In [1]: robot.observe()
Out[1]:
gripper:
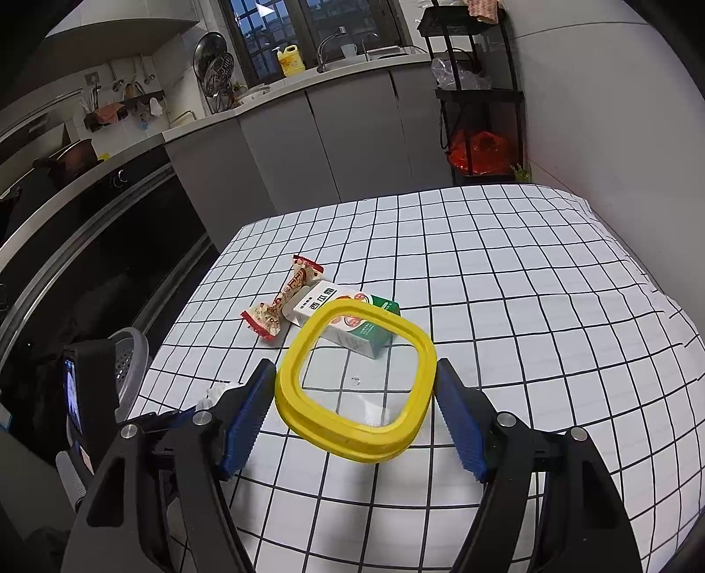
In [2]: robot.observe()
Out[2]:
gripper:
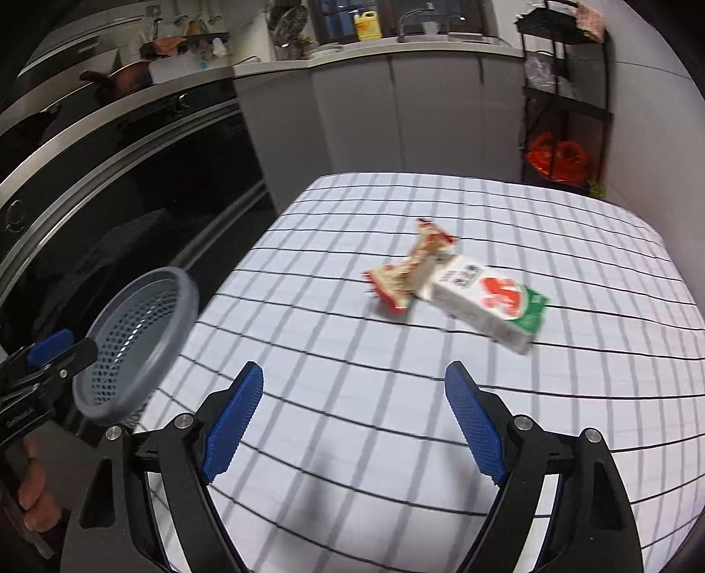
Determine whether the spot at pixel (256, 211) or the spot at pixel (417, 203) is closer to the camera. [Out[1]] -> The spot at pixel (417, 203)
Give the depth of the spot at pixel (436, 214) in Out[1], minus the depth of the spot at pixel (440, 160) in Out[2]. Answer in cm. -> -62.1 cm
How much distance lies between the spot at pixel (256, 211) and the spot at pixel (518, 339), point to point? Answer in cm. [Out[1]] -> 120.7 cm
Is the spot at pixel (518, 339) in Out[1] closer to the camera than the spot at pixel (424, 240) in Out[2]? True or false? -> True
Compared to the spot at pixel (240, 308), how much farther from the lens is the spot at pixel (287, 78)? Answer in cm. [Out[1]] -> 89.1 cm
